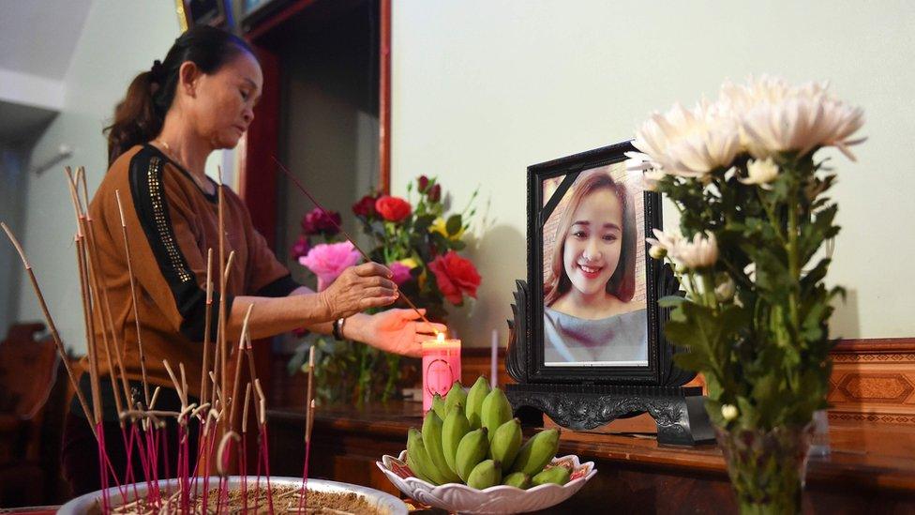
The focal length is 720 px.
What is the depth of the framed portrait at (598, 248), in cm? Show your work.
Opposite edges: (593, 148), (605, 381)
Actual size ≈ 31.6 cm
Size in the image = √((605 − 593)² + (381 − 148)²) = 233 px
Distance = focal length × actual size ÷ size in the image = 720 × 31.6 ÷ 233 = 97.6 cm
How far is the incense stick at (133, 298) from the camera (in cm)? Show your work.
Opposite edges: (120, 191), (143, 405)
Actual size ≈ 21.4 cm
Size in the image = √((143 − 120)² + (405 − 191)²) = 215 px
Distance = focal length × actual size ÷ size in the image = 720 × 21.4 ÷ 215 = 71.7 cm
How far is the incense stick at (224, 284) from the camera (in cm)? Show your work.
Opposite edges: (222, 183), (217, 427)
Actual size ≈ 22.7 cm
Size in the image = √((222 − 217)² + (427 − 183)²) = 244 px
Distance = focal length × actual size ÷ size in the image = 720 × 22.7 ÷ 244 = 67.0 cm
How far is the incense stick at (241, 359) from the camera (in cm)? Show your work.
Opposite edges: (250, 304), (234, 431)
Actual size ≈ 12.0 cm
Size in the image = √((250 − 234)² + (431 − 304)²) = 128 px
Distance = focal length × actual size ÷ size in the image = 720 × 12.0 ÷ 128 = 67.5 cm
